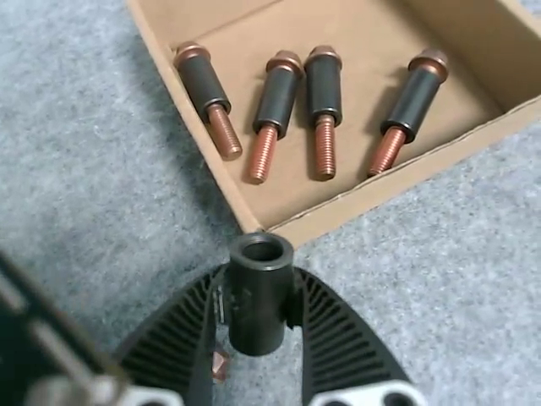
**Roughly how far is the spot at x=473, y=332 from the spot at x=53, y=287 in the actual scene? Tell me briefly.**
Roughly 7.1in.

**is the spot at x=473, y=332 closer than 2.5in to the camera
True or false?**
false

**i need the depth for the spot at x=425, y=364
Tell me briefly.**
About 5.8in.

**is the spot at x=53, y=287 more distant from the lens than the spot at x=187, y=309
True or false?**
true

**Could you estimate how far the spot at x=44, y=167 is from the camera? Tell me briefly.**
Estimated at 8.0in.

